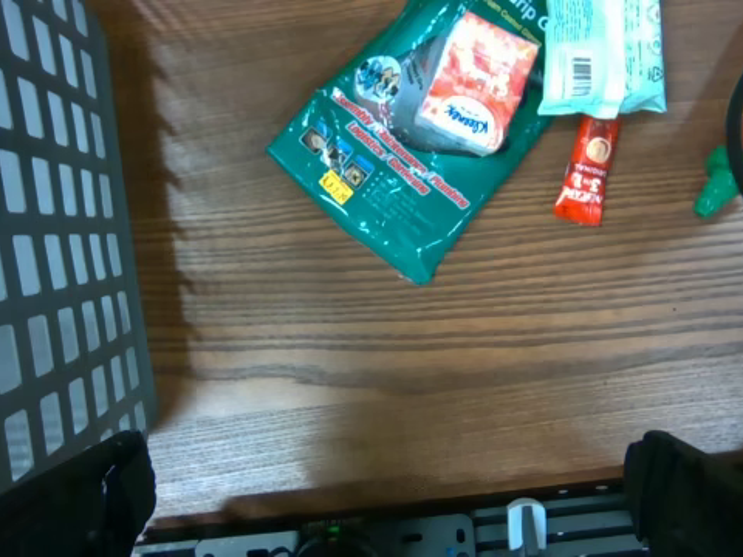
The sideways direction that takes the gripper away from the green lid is left.
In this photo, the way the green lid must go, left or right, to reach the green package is left.
